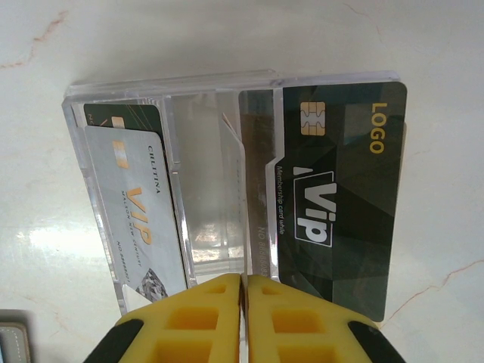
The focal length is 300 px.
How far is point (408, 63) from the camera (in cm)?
14.5
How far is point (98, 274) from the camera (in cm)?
16.6
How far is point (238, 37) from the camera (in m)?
0.132
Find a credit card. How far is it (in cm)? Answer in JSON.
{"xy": [336, 174], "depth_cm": 10.0}
